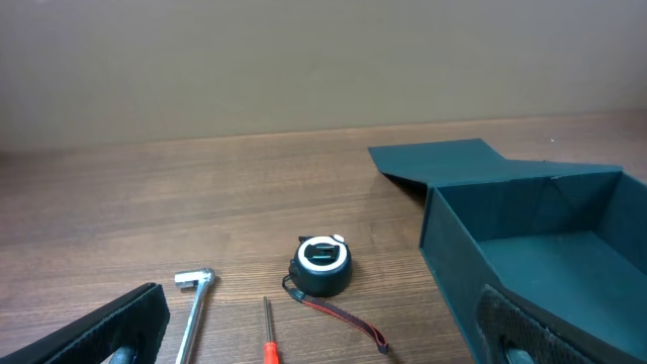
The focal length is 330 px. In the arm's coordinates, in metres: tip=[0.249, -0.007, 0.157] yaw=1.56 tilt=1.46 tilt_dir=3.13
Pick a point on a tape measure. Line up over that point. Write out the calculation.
Tape measure: pixel (321, 265)
Where the gripper would land: below the image
Offset right in the image ≈ -0.006 m
Offset up in the image ≈ 0.144 m
Image right, in the arm's axes = (cos(yaw), sin(yaw)) = (cos(1.56), sin(1.56)) = (0.011, 1.000)
Image up, in the arm's axes = (-sin(yaw), cos(yaw)) = (-1.000, 0.011)
Move = offset right · image right + offset up · image up = -0.006 · (0.011, 1.000) + 0.144 · (-1.000, 0.011) = (-0.144, -0.004) m
Target = tip + move = (0.249, -0.007) + (-0.144, -0.004) = (0.105, -0.011) m
Distance to move = √((-0.144)² + (-0.004)²) = 0.144 m
Lined up to begin with (within 0.02 m)? 0.144 ≥ 0.02, so no
